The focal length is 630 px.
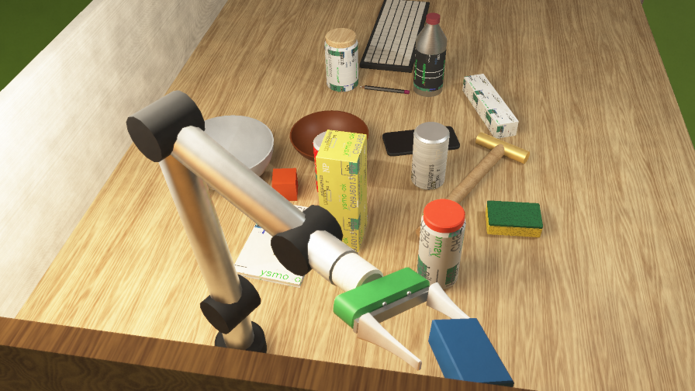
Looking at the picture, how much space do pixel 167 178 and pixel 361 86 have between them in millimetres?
831

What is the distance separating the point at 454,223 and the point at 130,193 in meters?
0.66

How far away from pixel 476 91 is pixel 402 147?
0.775 ft

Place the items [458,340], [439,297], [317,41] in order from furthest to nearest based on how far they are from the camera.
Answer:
[317,41] → [439,297] → [458,340]

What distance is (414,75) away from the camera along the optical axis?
1.45 m

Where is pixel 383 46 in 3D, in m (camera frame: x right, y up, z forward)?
(0.092, 0.381, 1.603)

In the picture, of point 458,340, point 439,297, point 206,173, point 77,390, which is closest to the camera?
point 77,390

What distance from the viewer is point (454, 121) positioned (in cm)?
139.0

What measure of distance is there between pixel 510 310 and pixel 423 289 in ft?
1.36

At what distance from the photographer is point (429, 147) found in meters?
1.15

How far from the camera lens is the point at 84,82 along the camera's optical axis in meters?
1.16

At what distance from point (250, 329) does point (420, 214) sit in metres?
0.41

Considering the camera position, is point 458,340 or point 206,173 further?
point 206,173

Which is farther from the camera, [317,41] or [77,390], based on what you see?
[317,41]

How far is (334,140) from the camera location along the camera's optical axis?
1.01m

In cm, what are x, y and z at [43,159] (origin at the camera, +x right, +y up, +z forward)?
(-51.4, 6.1, 105.9)

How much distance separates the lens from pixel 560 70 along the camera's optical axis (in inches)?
60.30

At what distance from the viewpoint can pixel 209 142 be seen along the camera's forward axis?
27.52 inches

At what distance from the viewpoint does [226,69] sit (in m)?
1.57

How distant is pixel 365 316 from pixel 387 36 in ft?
3.86

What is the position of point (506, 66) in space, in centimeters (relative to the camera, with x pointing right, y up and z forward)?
(39.4, 31.9, 155.0)

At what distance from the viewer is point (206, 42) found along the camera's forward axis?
5.479 feet

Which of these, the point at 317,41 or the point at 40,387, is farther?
the point at 317,41
